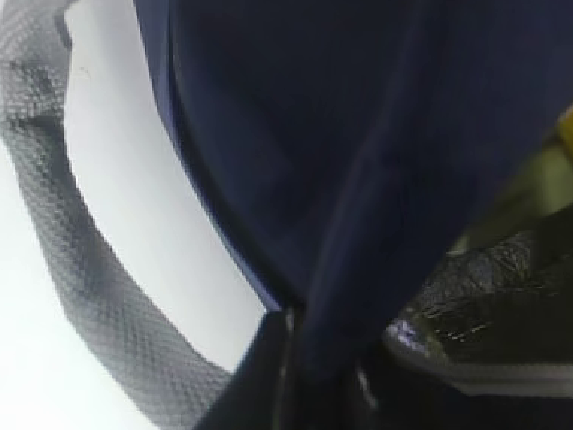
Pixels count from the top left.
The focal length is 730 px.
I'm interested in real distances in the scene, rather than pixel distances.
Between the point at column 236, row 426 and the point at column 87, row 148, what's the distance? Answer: 22.9 centimetres
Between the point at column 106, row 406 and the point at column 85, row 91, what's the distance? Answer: 13.2 centimetres
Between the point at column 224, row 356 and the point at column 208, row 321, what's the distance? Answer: 1.8 centimetres
